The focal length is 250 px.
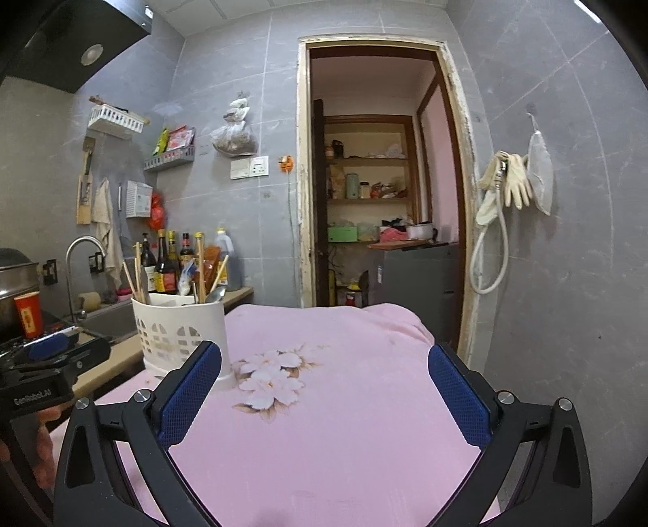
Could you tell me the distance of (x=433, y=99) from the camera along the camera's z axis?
4.602ft

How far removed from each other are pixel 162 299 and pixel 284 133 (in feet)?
2.780

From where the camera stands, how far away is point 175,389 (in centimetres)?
7.1

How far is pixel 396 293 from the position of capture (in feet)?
4.341

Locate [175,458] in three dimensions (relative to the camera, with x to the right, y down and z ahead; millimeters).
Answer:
(-149, 190, 165)

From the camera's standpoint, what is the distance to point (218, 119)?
93.8 cm

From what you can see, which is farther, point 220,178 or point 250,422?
point 220,178

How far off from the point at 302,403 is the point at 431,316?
4.074ft

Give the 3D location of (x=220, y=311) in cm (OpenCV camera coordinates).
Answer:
(-13.5, 5.4, 30.9)

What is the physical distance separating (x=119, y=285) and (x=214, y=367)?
3.278 feet

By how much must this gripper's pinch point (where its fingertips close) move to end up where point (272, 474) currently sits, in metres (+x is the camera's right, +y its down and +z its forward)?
(-0.046, 0.149, 0.039)

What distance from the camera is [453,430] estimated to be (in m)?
0.203

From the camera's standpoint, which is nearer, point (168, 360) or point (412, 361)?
point (168, 360)

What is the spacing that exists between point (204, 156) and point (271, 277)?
649 millimetres

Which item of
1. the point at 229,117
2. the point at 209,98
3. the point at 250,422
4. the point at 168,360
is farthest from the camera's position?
the point at 209,98

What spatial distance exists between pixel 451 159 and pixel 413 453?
1643mm

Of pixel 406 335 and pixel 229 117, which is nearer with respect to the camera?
pixel 406 335

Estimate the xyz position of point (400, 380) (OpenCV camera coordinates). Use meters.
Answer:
(0.112, 0.156, 0.318)

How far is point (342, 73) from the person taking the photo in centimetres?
161.5

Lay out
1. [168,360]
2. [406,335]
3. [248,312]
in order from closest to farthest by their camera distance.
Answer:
[168,360] → [406,335] → [248,312]

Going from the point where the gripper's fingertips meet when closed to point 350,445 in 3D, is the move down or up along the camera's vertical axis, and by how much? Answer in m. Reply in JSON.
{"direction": "down", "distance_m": 0.141}

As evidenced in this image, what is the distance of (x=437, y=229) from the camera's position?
5.933ft

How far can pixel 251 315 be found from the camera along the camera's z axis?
2.022 feet

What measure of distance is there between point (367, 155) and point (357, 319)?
6.655ft

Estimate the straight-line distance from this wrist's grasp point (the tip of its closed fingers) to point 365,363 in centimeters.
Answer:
28.7

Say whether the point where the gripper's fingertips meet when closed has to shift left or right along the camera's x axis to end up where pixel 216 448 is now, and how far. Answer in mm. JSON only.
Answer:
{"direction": "left", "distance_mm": 110}

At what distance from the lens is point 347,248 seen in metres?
2.290
